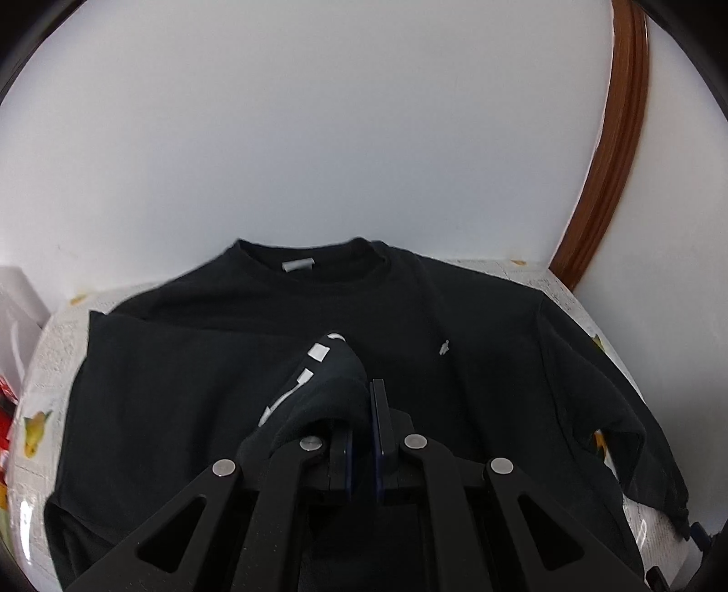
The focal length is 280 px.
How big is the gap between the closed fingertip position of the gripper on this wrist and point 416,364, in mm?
121

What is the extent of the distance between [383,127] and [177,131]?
0.224 metres

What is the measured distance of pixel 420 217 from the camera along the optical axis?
0.350 metres

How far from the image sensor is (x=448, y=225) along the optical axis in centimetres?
36.9

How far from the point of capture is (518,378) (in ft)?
0.753

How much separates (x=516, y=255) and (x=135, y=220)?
1.935 ft

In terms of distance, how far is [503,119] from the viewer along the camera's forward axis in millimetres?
265

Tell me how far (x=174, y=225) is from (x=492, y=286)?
397mm

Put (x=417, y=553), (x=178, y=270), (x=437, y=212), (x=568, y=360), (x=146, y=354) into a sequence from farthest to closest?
1. (x=437, y=212)
2. (x=178, y=270)
3. (x=568, y=360)
4. (x=146, y=354)
5. (x=417, y=553)

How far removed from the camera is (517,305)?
30.1cm

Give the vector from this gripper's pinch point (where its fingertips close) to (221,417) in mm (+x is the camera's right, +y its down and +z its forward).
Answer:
(-103, 41, 49)

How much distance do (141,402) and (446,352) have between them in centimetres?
27.3

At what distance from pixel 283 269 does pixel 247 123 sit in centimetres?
16.9

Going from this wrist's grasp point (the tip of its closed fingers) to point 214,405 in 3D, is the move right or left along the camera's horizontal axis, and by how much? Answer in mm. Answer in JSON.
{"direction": "left", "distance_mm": 111}

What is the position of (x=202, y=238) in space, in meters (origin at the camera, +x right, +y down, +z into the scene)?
(-0.190, -0.092, 0.288)

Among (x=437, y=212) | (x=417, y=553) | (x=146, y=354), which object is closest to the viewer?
(x=417, y=553)

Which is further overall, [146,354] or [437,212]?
[437,212]

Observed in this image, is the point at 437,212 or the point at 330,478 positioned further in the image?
the point at 437,212

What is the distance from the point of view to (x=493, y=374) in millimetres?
234

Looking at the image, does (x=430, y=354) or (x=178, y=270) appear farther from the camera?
(x=178, y=270)

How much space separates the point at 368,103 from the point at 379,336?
24.6cm

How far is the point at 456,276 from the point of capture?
0.330 meters

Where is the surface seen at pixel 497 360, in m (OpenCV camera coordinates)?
(0.131, 0.043, 0.245)

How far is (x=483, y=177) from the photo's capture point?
0.326m

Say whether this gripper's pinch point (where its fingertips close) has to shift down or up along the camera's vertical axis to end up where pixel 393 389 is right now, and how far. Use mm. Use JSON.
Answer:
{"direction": "down", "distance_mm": 25}

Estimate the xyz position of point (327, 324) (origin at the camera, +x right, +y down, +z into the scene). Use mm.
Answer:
(-32, 9, 265)

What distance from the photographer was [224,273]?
0.907 ft
